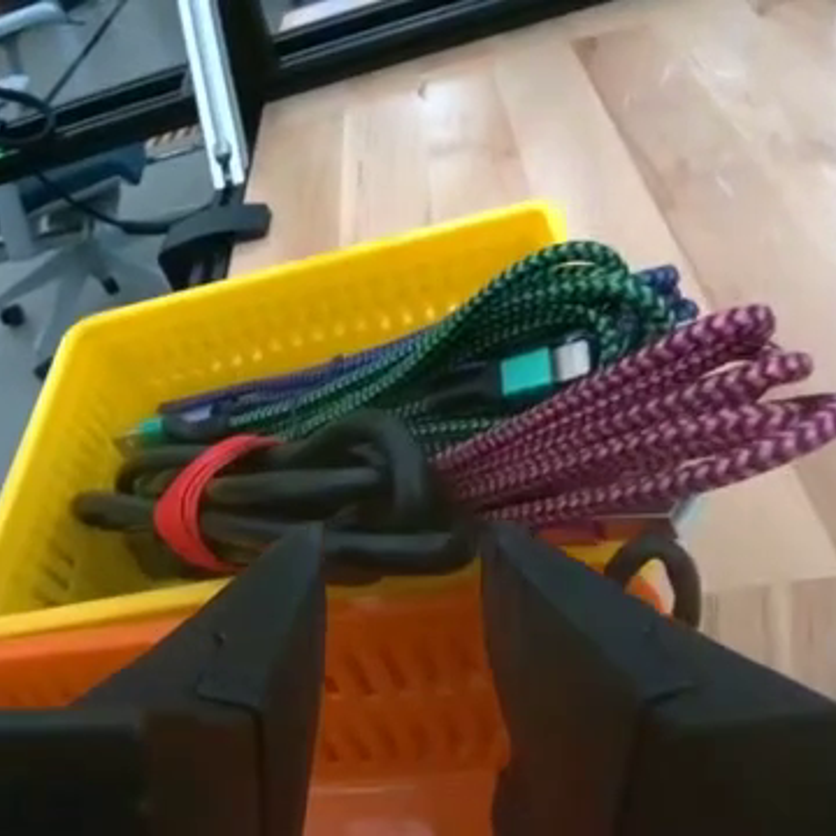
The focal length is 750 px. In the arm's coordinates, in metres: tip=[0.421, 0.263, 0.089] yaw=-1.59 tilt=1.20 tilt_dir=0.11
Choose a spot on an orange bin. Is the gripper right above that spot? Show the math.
Orange bin: at (391, 695)
Where the gripper would land: (470, 695)
Gap right in the picture ≈ -0.016 m
Gap up in the picture ≈ 0.004 m
Picture right, in the arm's axes = (cos(yaw), sin(yaw)) = (cos(-1.59), sin(-1.59)) = (-0.019, -1.000)
Picture up, in the arm's axes = (-sin(yaw), cos(yaw)) = (1.000, -0.019)
Move = gap right × picture right + gap up × picture up = -0.016 × (-0.019, -1.000) + 0.004 × (1.000, -0.019) = (0.004, 0.016) m
Goal = tip + move = (0.421, 0.263) + (0.004, 0.016) = (0.425, 0.279) m
Length of the move = √(0.004² + 0.016²) = 0.016 m
Lined up (within 0.02 m)? 0.016 < 0.02, so yes
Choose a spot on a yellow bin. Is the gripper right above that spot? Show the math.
Yellow bin: at (296, 349)
Where the gripper would land: (470, 695)
Gap right in the picture ≈ -0.039 m
Gap up in the picture ≈ 0.116 m
Picture right, in the arm's axes = (cos(yaw), sin(yaw)) = (cos(-1.59), sin(-1.59)) = (-0.019, -1.000)
Picture up, in the arm's axes = (-sin(yaw), cos(yaw)) = (1.000, -0.019)
Move = gap right × picture right + gap up × picture up = -0.039 × (-0.019, -1.000) + 0.116 × (1.000, -0.019) = (0.117, 0.037) m
Goal = tip + move = (0.421, 0.263) + (0.117, 0.037) = (0.538, 0.300) m
Length of the move = √(0.117² + 0.037²) = 0.123 m
Lined up (within 0.02 m)? 0.123 ≥ 0.02, so no
